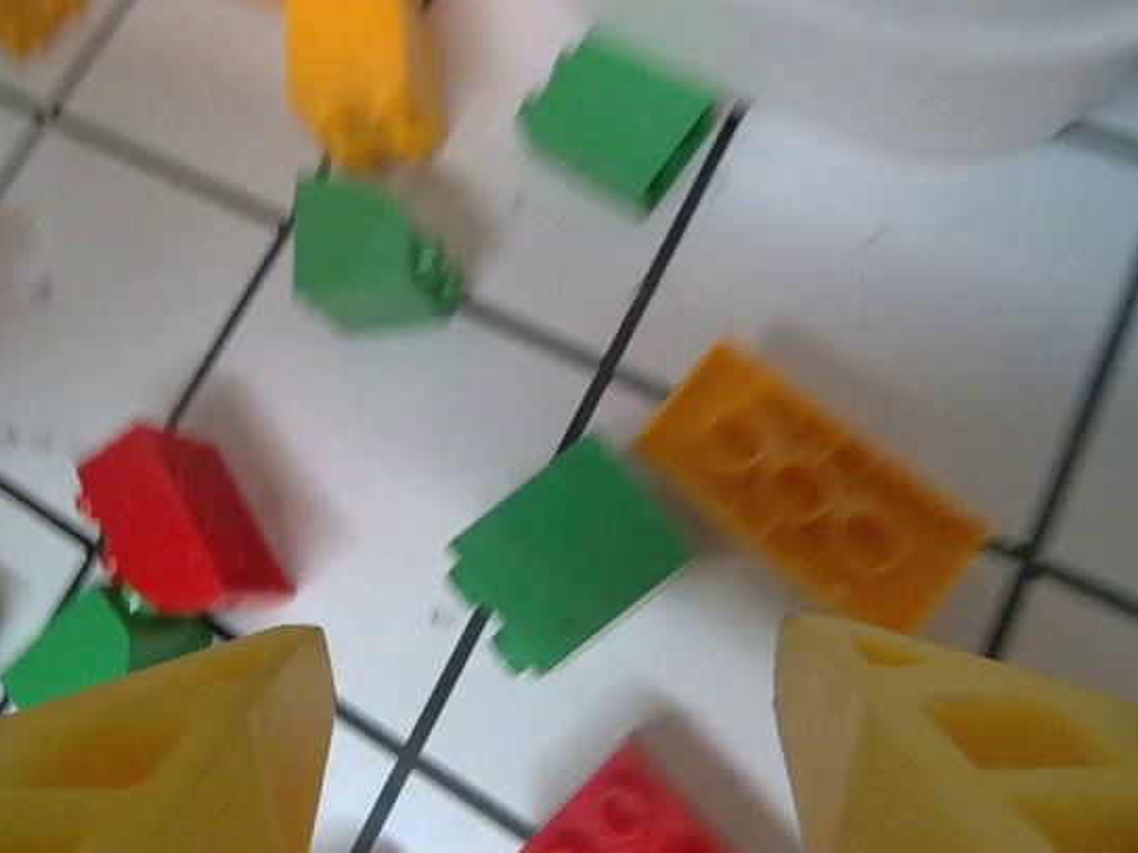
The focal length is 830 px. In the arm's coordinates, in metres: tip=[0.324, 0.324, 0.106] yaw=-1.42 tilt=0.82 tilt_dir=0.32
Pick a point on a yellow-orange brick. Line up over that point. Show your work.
Yellow-orange brick: at (799, 487)
Going straight down, the gripper lands at: (626, 655)
Offset right in the picture ≈ 0.039 m
Offset up in the picture ≈ 0.031 m
Picture right, in the arm's axes = (cos(yaw), sin(yaw)) = (cos(-1.42), sin(-1.42)) = (0.150, -0.989)
Picture up, in the arm's axes = (-sin(yaw), cos(yaw)) = (0.989, 0.150)
Move = offset right × picture right + offset up × picture up = 0.039 × (0.150, -0.989) + 0.031 × (0.989, 0.150) = (0.037, -0.034) m
New position = tip + move = (0.324, 0.324) + (0.037, -0.034) = (0.361, 0.290) m
Distance to move = √(0.037² + (-0.034)²) = 0.050 m
Already lined up (within 0.02 m)? 0.050 ≥ 0.02, so no
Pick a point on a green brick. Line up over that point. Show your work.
Green brick: at (577, 543)
Going straight down, the gripper lands at: (626, 655)
Offset right in the picture ≈ -0.005 m
Offset up in the picture ≈ 0.021 m
Picture right, in the arm's axes = (cos(yaw), sin(yaw)) = (cos(-1.42), sin(-1.42)) = (0.150, -0.989)
Picture up, in the arm's axes = (-sin(yaw), cos(yaw)) = (0.989, 0.150)
Move = offset right × picture right + offset up × picture up = -0.005 × (0.150, -0.989) + 0.021 × (0.989, 0.150) = (0.020, 0.008) m
New position = tip + move = (0.324, 0.324) + (0.020, 0.008) = (0.344, 0.332) m
Distance to move = √(0.020² + 0.008²) = 0.022 m
Already lined up (within 0.02 m)? 0.022 ≥ 0.02, so no
